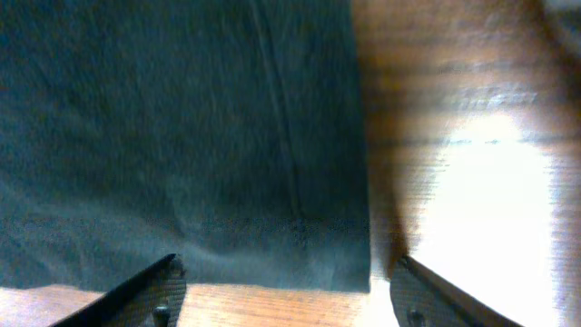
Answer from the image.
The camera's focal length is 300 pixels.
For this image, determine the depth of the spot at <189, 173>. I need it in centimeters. 9.8
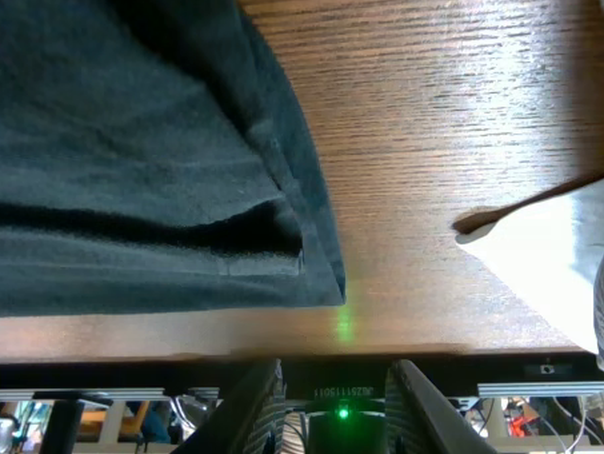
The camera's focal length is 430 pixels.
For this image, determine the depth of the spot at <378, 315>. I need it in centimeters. 24.0
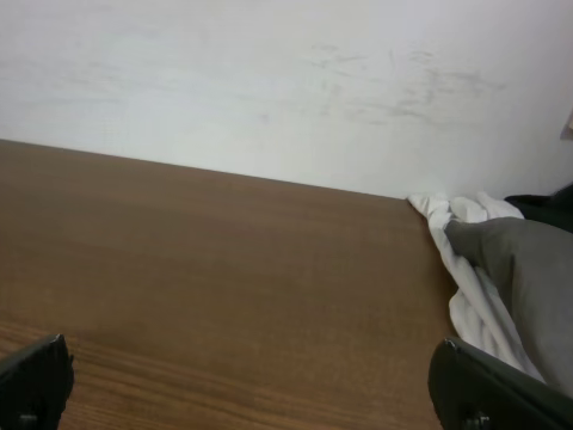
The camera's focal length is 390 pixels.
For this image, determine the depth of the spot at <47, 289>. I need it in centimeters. 34.1
